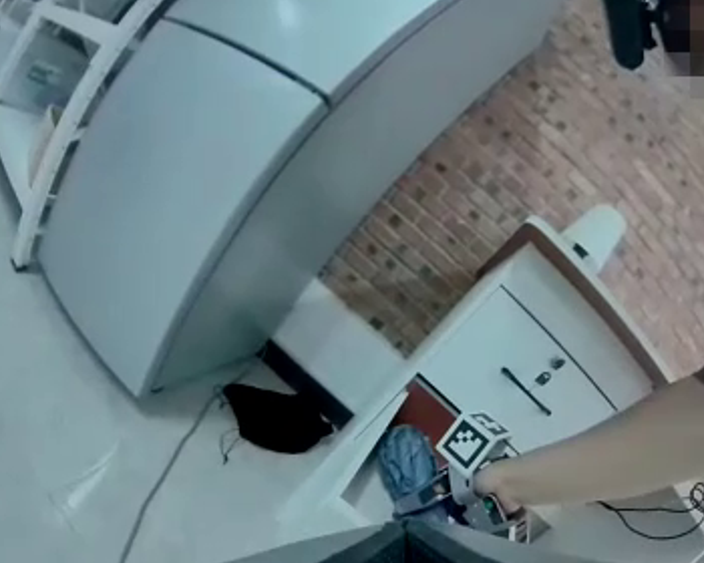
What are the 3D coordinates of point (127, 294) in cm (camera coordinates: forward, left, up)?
(55.5, 44.3, -0.3)

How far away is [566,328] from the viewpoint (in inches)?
15.87

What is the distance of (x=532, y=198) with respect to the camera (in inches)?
36.73

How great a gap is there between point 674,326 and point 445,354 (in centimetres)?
106.6

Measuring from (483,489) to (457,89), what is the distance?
3.090ft

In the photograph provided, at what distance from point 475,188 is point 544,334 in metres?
0.702

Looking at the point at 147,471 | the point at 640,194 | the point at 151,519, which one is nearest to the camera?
the point at 151,519

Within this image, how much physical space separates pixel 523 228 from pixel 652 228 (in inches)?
35.45

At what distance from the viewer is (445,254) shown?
3.260 ft

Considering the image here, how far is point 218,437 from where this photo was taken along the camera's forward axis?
0.645m

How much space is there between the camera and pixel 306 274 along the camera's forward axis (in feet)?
3.097

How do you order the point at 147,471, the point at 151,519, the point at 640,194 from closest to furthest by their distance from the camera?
1. the point at 151,519
2. the point at 147,471
3. the point at 640,194

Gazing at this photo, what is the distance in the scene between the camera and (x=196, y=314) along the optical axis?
0.569 metres

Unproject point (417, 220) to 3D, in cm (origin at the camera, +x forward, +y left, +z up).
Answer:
(102.5, -21.3, 20.9)

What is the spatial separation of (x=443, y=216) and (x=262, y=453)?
90.2cm

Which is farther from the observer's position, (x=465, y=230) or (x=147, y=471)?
(x=465, y=230)

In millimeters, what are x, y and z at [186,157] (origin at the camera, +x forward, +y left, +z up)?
(529, 292, 229)

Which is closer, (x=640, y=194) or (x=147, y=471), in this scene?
(x=147, y=471)

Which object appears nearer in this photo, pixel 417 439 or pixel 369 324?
pixel 417 439

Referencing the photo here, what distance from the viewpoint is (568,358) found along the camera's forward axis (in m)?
0.397

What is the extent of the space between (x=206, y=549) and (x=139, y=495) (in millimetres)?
155

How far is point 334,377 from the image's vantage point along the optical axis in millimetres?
1025

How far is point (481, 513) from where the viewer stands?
11.59 inches
